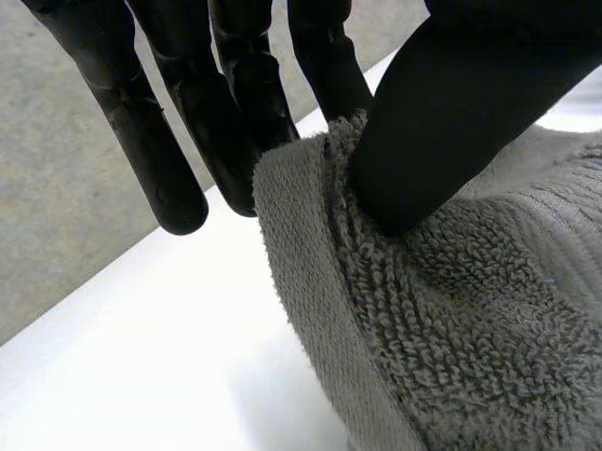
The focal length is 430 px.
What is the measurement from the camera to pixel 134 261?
63.3cm

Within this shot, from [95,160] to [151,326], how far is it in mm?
301

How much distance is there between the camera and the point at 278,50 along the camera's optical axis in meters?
0.72

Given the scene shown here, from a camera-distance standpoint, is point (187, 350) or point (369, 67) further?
point (369, 67)

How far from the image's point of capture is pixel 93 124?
0.62 meters

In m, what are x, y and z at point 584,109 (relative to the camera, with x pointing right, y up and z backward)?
(0.261, 0.107, -0.385)

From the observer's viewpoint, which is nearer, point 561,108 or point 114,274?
point 561,108

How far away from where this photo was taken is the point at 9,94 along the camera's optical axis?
56.0 cm

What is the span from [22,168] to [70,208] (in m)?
0.08

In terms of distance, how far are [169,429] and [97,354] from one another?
0.19 metres

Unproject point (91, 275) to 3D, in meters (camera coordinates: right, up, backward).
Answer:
(-0.330, -0.079, -0.669)

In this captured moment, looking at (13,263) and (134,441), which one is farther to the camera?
(13,263)

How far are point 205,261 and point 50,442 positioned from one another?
0.773ft

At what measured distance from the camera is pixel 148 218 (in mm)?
691

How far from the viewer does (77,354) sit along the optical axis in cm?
49.8

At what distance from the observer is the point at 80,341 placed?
522 mm

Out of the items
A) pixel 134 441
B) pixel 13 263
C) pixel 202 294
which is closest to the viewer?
pixel 134 441

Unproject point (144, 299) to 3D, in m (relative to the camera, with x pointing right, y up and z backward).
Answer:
(-0.194, -0.092, -0.527)

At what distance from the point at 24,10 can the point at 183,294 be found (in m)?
0.43

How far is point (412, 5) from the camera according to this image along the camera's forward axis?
0.83 meters

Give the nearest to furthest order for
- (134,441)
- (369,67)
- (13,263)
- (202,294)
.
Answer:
(134,441)
(202,294)
(13,263)
(369,67)

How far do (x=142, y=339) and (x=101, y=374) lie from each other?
0.171 feet

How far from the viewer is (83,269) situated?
2.170ft
